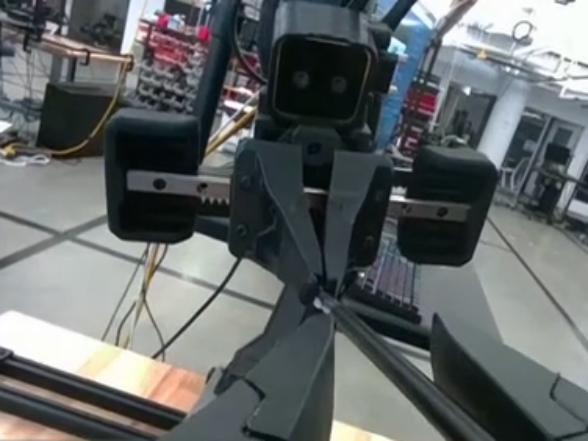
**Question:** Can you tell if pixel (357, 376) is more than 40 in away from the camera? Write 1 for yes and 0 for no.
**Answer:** 1

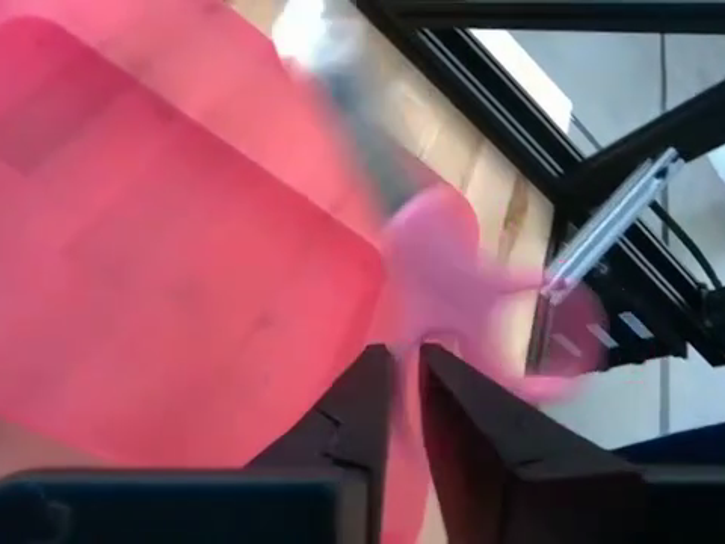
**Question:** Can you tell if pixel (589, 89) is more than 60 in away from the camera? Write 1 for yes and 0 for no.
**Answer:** 1

